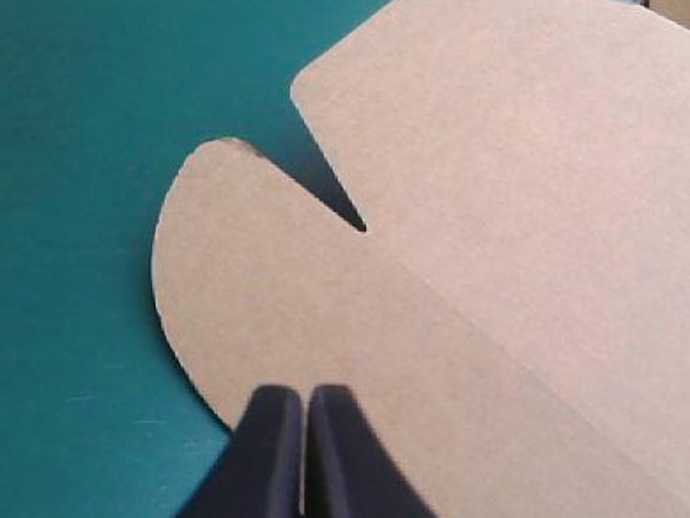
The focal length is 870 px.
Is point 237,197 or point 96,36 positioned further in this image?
point 96,36

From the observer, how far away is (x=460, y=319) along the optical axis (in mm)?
355

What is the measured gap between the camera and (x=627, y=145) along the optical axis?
1.258ft

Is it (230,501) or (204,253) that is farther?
(204,253)

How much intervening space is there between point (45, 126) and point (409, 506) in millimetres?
421

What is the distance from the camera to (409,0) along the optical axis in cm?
45.3

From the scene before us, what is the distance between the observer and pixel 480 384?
0.34 meters

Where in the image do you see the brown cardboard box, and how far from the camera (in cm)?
(581,241), 36.3 cm

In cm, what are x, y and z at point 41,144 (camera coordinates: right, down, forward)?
(-16.0, -6.1, 45.2)

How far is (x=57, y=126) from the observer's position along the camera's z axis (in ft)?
1.52

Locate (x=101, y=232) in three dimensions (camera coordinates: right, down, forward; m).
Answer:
(-0.117, -0.013, 0.415)

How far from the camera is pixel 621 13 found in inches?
16.64

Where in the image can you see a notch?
[345, 200]

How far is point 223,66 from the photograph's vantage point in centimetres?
52.2

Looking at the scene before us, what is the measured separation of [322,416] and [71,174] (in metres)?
0.36

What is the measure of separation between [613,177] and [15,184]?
0.28m

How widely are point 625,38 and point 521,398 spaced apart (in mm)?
186

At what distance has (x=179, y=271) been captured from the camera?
15.44 inches

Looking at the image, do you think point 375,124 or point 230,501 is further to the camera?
point 375,124
